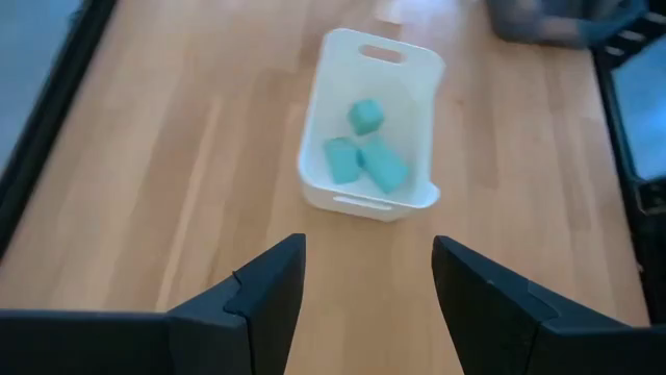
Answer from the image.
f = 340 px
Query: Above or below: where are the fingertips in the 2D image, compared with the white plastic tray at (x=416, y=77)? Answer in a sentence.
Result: In the 2D image, the fingertips are below the white plastic tray at (x=416, y=77).
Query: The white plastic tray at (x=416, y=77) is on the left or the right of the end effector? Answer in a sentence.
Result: Pretty sure it's right.
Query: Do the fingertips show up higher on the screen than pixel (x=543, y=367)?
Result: Yes.
